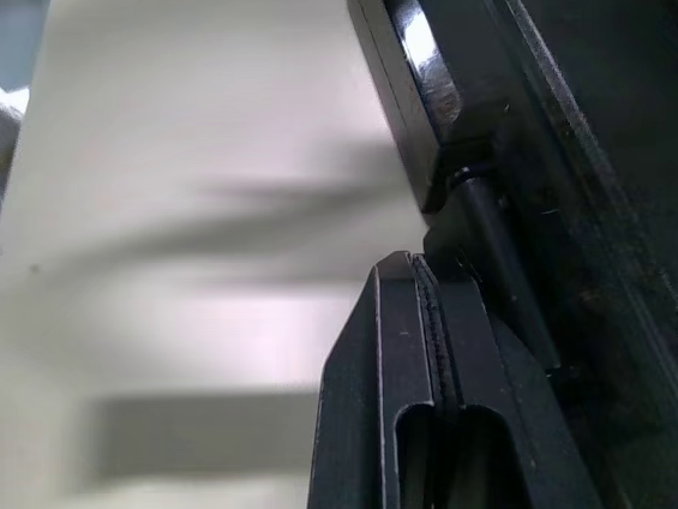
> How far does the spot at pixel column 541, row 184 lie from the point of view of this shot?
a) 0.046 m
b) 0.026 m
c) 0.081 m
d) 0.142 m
c) 0.081 m
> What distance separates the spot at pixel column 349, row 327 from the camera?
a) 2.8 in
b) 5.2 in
a) 2.8 in
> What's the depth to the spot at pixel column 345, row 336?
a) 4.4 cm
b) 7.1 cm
b) 7.1 cm
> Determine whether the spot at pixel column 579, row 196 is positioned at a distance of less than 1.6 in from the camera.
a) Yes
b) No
b) No
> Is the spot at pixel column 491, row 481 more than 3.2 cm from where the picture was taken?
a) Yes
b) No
a) Yes
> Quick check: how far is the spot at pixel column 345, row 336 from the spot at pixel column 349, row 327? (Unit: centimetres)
0.2 cm.
